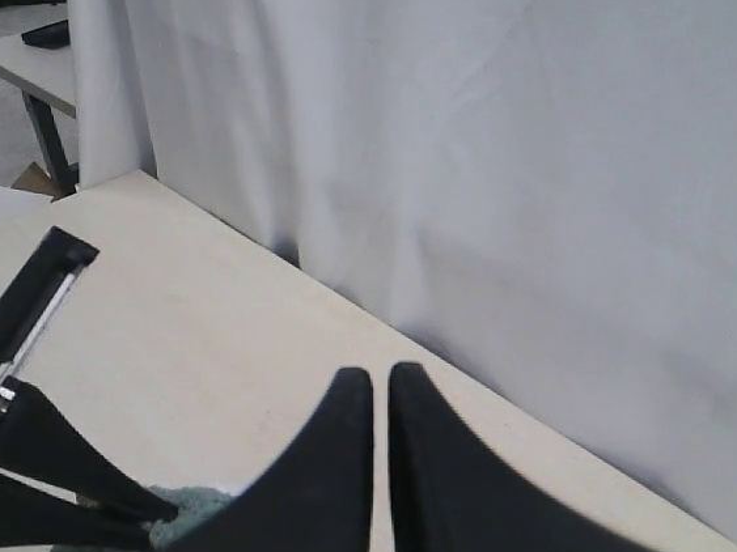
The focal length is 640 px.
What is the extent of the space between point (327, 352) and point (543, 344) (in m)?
0.19

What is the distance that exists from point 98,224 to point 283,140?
26.9 centimetres

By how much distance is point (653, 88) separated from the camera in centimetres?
36.6

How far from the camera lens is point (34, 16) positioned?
323.7cm

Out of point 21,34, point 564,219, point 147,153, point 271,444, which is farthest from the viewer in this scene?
point 21,34

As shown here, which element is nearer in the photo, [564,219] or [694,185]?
[694,185]

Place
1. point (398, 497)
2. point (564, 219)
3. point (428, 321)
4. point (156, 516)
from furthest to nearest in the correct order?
point (428, 321)
point (564, 219)
point (156, 516)
point (398, 497)

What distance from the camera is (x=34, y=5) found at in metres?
3.33

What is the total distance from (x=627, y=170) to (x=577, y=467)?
0.795ft

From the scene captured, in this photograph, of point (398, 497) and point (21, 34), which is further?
point (21, 34)

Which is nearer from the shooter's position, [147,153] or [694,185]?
[694,185]

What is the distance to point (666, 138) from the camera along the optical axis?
37.5cm

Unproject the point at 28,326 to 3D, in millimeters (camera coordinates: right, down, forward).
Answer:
(-122, 18, 231)

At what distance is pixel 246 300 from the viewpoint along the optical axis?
638 millimetres

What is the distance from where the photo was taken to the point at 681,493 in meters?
0.49

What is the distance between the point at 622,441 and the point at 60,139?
116.3 centimetres

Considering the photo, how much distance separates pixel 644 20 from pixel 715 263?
0.15m

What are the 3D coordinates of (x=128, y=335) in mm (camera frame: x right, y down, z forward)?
(-220, 55, 591)

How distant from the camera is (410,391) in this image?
0.10 meters

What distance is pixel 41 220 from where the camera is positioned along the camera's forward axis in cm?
72.3

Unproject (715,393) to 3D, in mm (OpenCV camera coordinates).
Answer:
(227, 77, 433)

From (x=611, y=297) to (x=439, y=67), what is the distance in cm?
19.9

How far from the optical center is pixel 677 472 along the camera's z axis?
48.4cm
